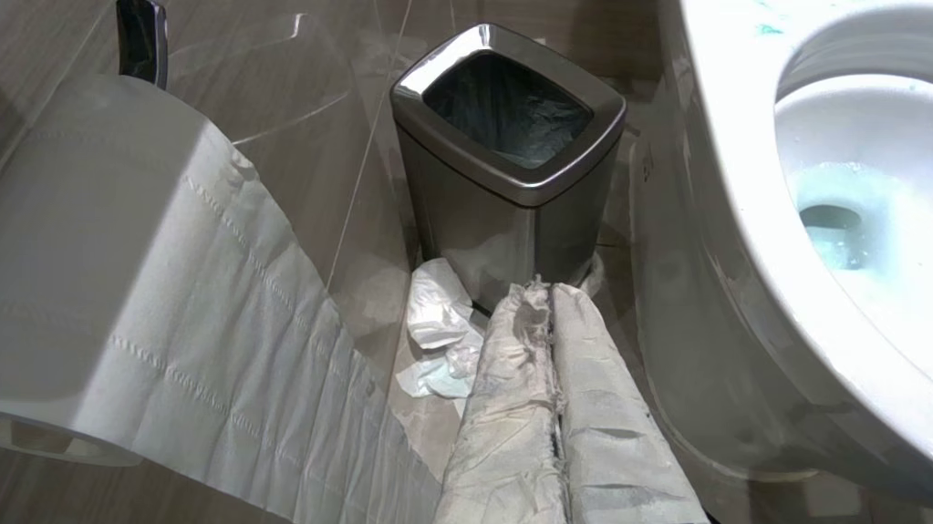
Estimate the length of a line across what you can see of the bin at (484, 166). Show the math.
Real size ≈ 25.0 cm
Endpoints: (408, 183), (620, 138)
Size in the image = √((620 - 408)² + (183 - 138)²) = 217 px
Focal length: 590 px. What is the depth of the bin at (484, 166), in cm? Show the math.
Depth = focal length × real size / size in the image = 590 × 25.0 / 217 = 68.0 cm
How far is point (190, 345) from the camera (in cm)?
17.8
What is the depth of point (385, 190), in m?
0.718
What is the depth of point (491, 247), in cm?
70.5
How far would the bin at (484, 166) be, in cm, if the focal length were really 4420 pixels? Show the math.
Depth = focal length × real size / size in the image = 4420 × 25.0 / 217 = 509.2 cm
